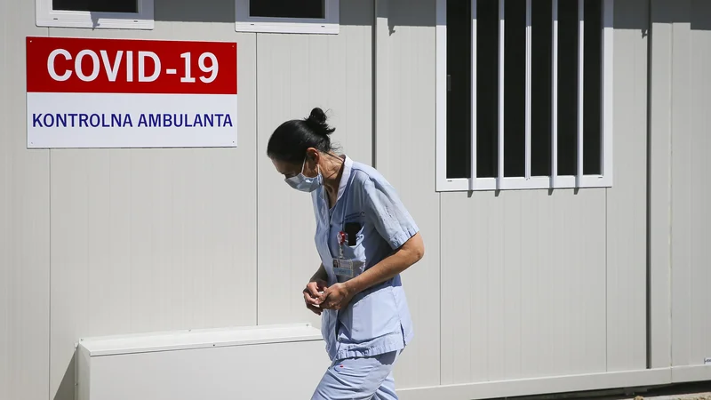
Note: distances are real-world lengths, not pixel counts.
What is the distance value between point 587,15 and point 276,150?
20.4ft

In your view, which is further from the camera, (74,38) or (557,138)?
(557,138)

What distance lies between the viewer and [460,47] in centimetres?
1324

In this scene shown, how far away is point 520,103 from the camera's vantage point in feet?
44.5

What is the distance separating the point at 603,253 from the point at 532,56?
1564 millimetres

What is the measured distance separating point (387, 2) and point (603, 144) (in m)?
2.12

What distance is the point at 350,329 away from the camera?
796 cm

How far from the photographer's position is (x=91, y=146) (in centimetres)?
1164

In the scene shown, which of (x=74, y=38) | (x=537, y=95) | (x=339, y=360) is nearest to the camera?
(x=339, y=360)

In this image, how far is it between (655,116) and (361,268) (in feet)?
21.1

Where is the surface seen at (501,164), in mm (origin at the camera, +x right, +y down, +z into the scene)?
(1019, -245, 13367)

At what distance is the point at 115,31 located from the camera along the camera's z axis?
38.4 feet

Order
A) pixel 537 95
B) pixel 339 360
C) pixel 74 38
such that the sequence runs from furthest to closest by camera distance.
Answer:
pixel 537 95 > pixel 74 38 > pixel 339 360

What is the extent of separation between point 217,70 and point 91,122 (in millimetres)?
943

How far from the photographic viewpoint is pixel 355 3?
41.7 ft

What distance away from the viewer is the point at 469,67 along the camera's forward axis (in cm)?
1323

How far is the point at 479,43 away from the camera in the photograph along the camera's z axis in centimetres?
1327

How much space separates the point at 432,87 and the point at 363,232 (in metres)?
5.07

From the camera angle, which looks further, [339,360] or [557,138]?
[557,138]

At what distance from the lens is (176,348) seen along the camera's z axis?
37.2 ft

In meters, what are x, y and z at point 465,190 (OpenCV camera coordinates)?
(0.76, -0.06, 13.21)

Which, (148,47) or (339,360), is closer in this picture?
(339,360)

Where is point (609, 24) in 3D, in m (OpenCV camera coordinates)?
(1.82, -1.26, 13.73)
